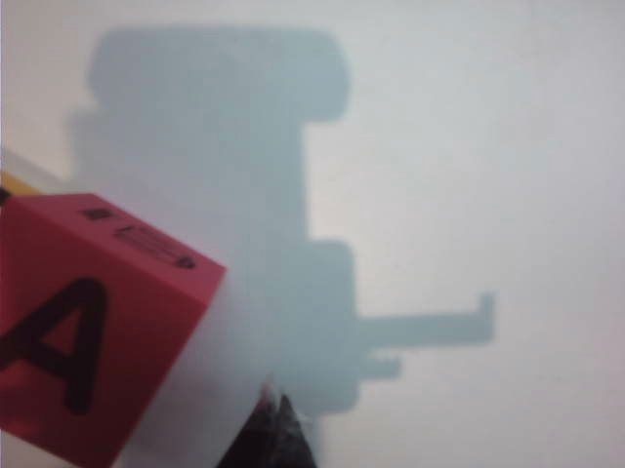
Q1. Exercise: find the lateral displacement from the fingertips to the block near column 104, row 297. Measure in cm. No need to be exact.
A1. left by 4 centimetres

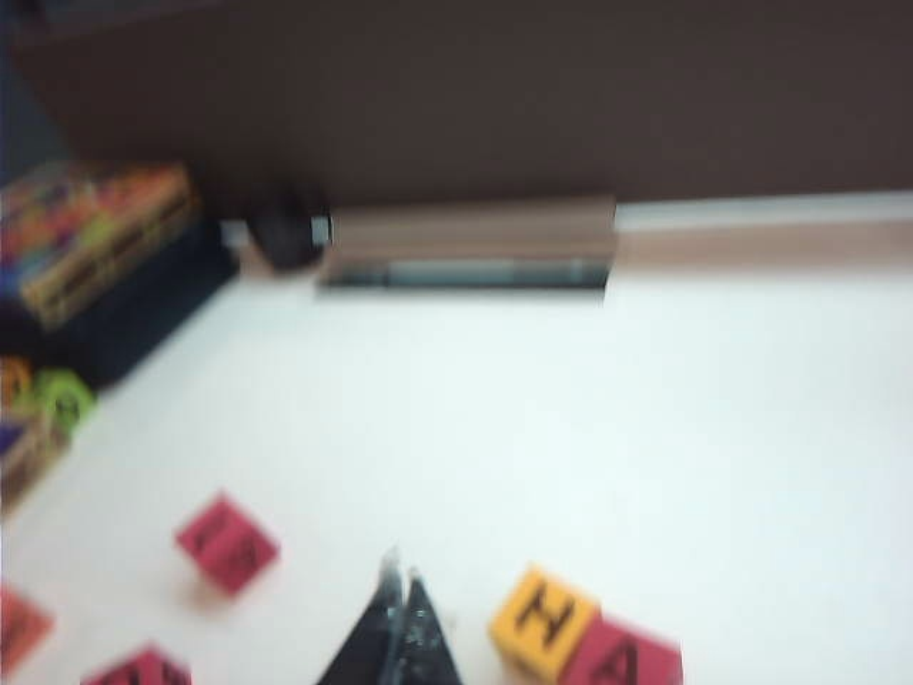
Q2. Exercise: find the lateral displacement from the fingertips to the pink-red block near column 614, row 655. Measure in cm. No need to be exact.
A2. right by 9 centimetres

